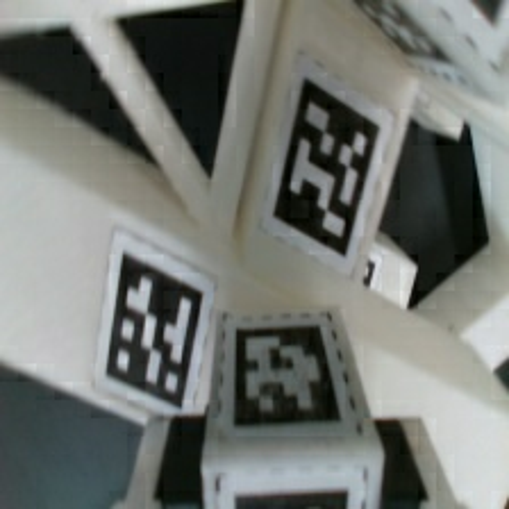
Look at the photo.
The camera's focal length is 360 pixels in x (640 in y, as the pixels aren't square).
Along the camera's viewing axis, the white tagged block located at column 157, row 307 is 3.7 inches out.
The span of the white tagged block located at column 157, row 307 from edge to edge is 1.0 inches.
